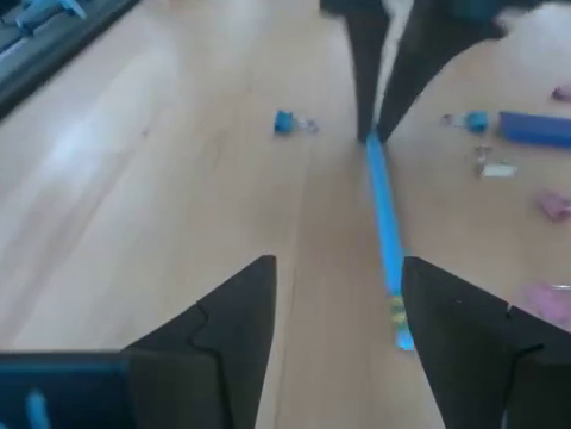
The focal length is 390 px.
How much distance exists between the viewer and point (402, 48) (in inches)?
6.66

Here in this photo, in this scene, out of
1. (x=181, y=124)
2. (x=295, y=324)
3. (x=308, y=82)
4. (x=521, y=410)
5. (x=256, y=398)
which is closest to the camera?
(x=521, y=410)

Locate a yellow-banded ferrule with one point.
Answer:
(399,312)

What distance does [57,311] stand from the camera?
0.148 meters

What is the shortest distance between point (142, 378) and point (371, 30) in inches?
6.52

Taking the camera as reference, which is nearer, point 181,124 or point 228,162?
point 228,162

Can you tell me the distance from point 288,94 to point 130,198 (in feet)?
0.406

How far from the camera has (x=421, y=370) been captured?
0.412ft

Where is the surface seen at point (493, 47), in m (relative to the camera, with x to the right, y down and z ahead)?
(0.165, -0.133, 0.295)

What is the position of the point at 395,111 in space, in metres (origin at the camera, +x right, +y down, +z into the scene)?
(0.055, -0.052, 0.191)

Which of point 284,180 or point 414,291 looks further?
point 284,180

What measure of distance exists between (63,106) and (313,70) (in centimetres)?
16.8

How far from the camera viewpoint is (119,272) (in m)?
0.160

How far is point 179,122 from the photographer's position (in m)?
0.237

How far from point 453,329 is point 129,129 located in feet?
0.706

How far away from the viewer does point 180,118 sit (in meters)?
0.240

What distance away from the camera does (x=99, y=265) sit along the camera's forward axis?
0.534ft

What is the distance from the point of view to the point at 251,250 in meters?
0.164
